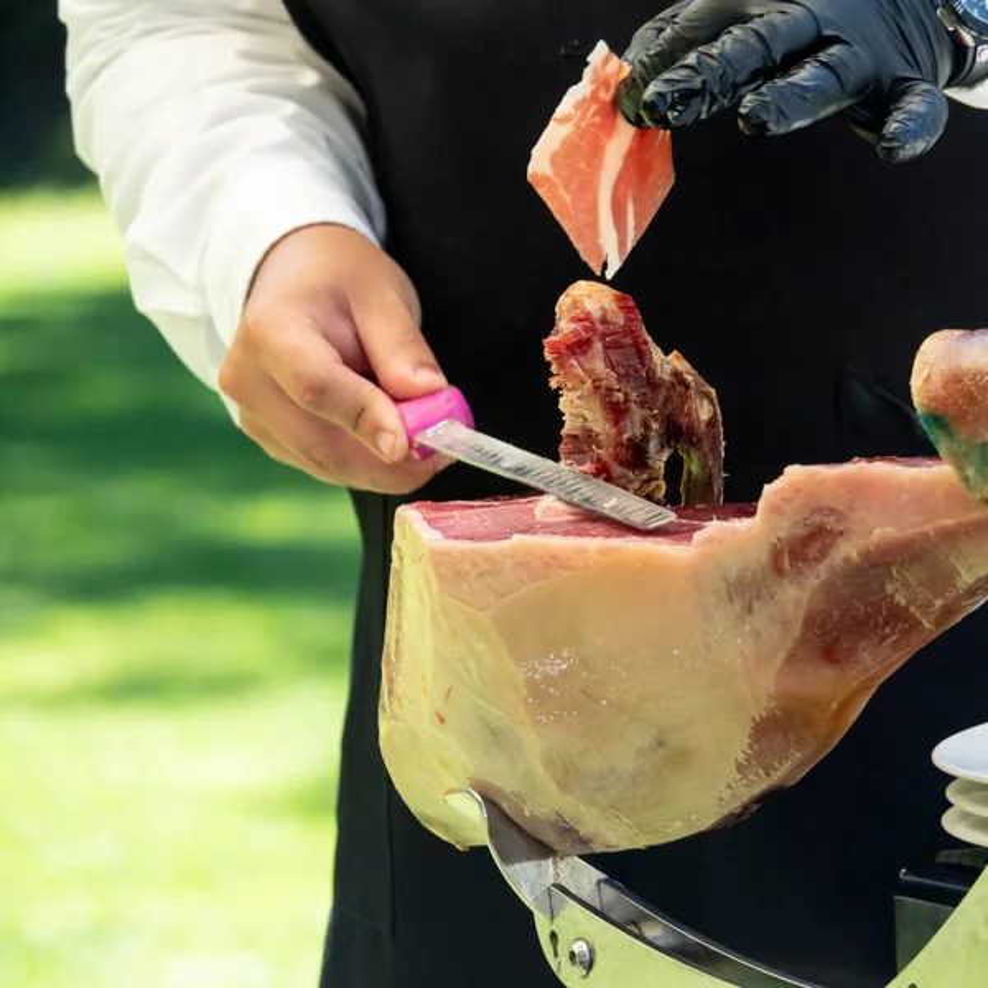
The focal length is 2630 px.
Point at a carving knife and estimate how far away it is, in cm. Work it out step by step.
Pixel: (516, 463)
Endpoints: (397, 404), (667, 522)
Apparent size = sqrt((667 - 397)^2 + (522 - 404)^2) = 295 px
Actual size ≈ 15.6 cm
Depth = focal length * actual size / apparent size = 2630 * 15.6 / 295 = 139.1 cm
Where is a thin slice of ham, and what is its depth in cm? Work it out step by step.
Pixel: (601, 167)
Endpoints: (598, 43), (610, 277)
Apparent size = sqrt((610 - 598)^2 + (277 - 43)^2) = 234 px
Actual size ≈ 12.4 cm
Depth = focal length * actual size / apparent size = 2630 * 12.4 / 234 = 139.4 cm
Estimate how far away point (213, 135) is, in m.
1.77
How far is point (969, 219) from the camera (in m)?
1.60
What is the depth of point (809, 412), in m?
1.63
